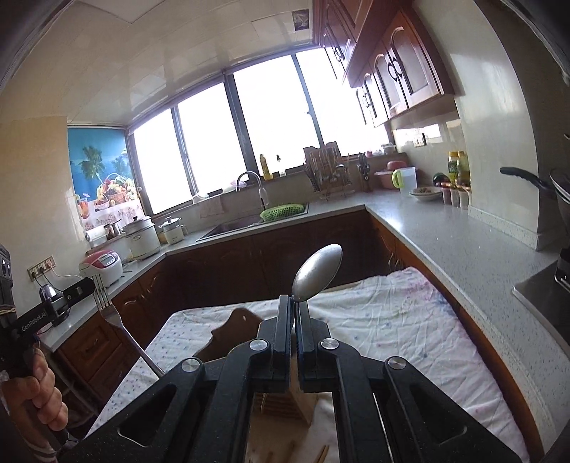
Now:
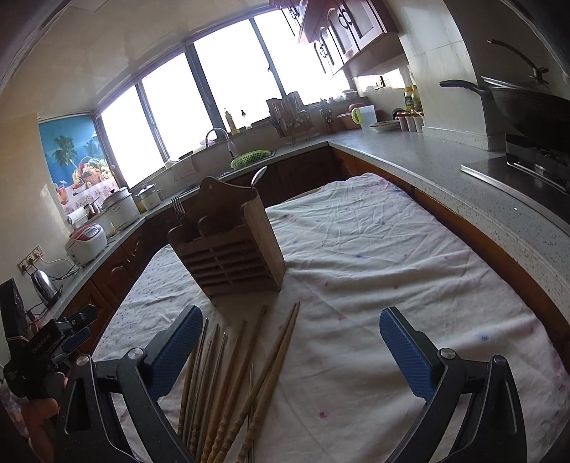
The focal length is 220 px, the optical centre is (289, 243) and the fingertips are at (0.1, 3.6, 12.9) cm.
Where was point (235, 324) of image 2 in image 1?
[261, 452]
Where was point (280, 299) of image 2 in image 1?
[309, 436]
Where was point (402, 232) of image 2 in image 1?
[442, 371]
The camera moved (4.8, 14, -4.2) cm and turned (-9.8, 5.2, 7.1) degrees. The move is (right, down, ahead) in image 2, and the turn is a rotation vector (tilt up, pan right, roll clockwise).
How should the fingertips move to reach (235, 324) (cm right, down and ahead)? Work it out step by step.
In image 1: (261, 452)
Lens distortion: too large to triangulate
Depth by eye ≈ 27.9 cm
Right of the camera ≈ -7.4 cm
Down from the camera ≈ 11.0 cm
From the fingertips = (right, down, depth) − fingertips = (-7.4, 11.0, 27.9) − (0.1, 3.6, 12.9) = (-7.5, 7.4, 15.0) cm
Between the fingers? no
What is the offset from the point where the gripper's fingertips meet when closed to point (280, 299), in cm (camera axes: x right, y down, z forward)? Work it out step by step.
In image 1: (309, 436)
Lens distortion: too large to triangulate
Depth by eye ≈ 29.3 cm
Right of the camera = (x − centre x) × depth ÷ focal length = (280 − 289) × 29.3 ÷ 220 = -1.2 cm
Down from the camera = (y − centre y) × depth ÷ focal length = (299 − 243) × 29.3 ÷ 220 = 7.5 cm
From the fingertips = (right, down, depth) − fingertips = (-1.2, 7.5, 29.3) − (0.1, 3.6, 12.9) = (-1.3, 3.9, 16.4) cm
Between the fingers? no
